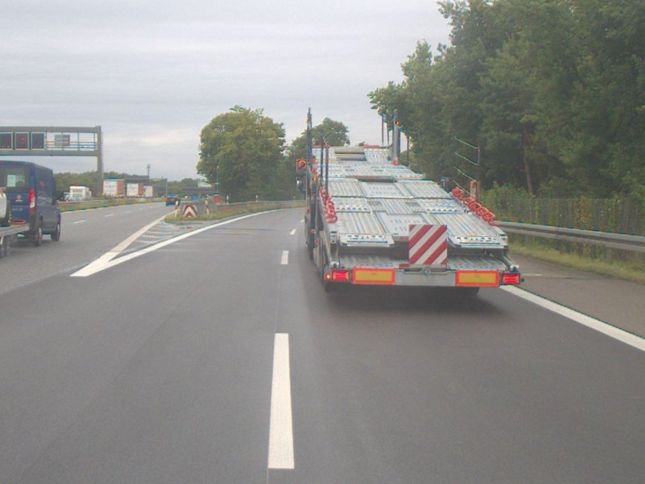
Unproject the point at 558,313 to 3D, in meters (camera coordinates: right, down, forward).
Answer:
(3.21, 0.92, 14.84)

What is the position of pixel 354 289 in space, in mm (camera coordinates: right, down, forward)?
(394, 564, 13577)

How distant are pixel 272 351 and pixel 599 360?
318cm

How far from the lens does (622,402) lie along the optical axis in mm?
8391

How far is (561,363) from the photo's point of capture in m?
10.3

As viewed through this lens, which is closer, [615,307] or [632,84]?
[615,307]

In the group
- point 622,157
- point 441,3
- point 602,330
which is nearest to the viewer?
point 602,330

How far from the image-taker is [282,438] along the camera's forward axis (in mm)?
6781

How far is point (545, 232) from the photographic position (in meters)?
30.6

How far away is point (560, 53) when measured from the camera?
1442 inches

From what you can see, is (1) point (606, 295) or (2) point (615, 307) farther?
(1) point (606, 295)

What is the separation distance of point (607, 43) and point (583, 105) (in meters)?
4.30

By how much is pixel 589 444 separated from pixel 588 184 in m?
32.4

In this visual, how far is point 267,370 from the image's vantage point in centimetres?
962

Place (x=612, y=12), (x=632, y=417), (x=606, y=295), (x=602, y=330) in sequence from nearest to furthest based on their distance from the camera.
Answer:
(x=632, y=417), (x=602, y=330), (x=606, y=295), (x=612, y=12)

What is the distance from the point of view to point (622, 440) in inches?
279

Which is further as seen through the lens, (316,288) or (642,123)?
(642,123)

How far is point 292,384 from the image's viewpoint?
8.82 metres

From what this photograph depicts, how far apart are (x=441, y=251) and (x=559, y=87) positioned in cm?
2550

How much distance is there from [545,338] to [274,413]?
18.0ft

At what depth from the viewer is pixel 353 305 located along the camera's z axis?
13.7 m

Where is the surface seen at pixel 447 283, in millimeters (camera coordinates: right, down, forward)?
(1578, 495, 13628)

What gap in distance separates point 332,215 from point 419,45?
6384 centimetres
